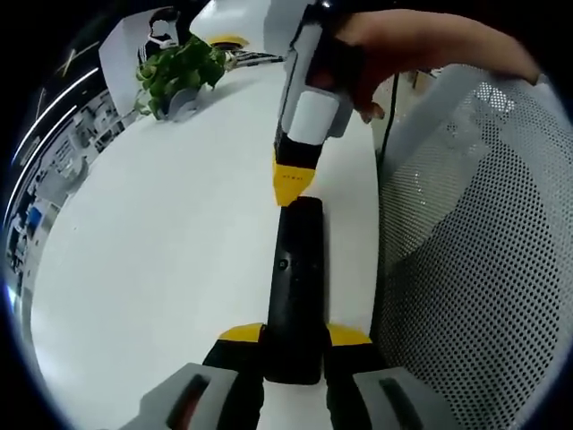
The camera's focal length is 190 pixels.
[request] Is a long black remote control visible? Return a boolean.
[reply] True
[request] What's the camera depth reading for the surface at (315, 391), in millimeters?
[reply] 96 mm.
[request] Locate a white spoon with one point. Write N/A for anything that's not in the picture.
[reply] N/A
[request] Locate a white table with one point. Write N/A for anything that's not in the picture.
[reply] (151, 242)
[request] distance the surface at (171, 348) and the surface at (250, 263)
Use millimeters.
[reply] 110 mm.
